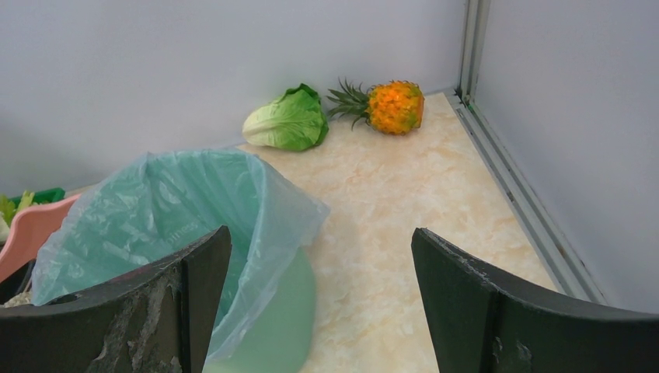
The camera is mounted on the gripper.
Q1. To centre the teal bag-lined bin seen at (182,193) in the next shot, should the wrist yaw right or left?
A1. left

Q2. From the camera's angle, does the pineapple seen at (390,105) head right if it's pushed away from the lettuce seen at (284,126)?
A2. yes

